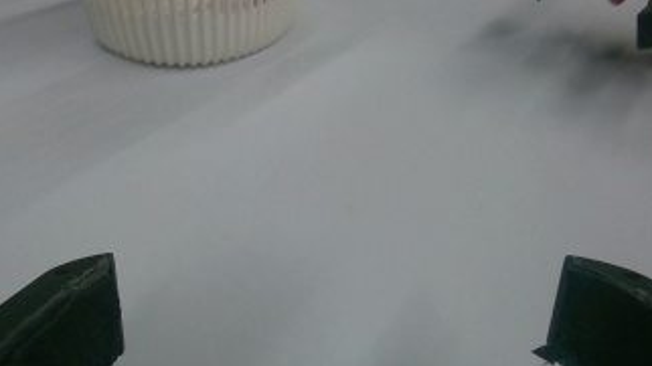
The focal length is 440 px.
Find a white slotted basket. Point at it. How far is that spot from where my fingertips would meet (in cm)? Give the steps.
Where the fingertips would meet: pixel (335, 265), depth ≈ 11.2 cm
White slotted basket: pixel (181, 33), depth ≈ 25.3 cm
Ahead = object depth - fingertip depth = 25.3 - 11.2 = 14.1 cm
Right of the fingertips ≈ -7.6 cm
Down from the fingertips ≈ -12.6 cm
Distance = √(ahead² + right² + down²) = √(14.1² + (-7.6)² + (-12.6)²) = 20.4 cm
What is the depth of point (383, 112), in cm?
26.3
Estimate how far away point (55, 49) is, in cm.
28.4
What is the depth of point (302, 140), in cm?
23.8
